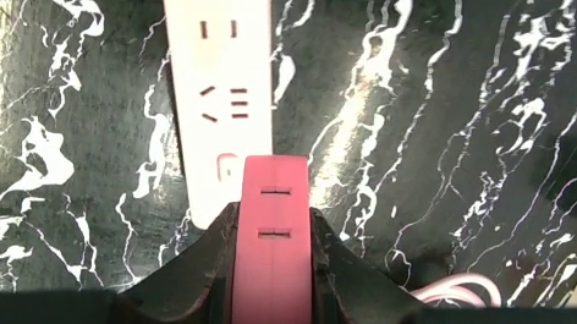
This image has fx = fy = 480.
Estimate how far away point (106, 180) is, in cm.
25.7
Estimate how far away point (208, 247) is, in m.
0.102
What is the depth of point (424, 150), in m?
0.313
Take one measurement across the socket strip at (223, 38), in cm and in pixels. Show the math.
Real size ~ 4.4 cm
Opposite edges: (168, 41), (270, 37)
Size in pixels = sqrt((270 - 168)**2 + (41 - 37)**2) = 102 px
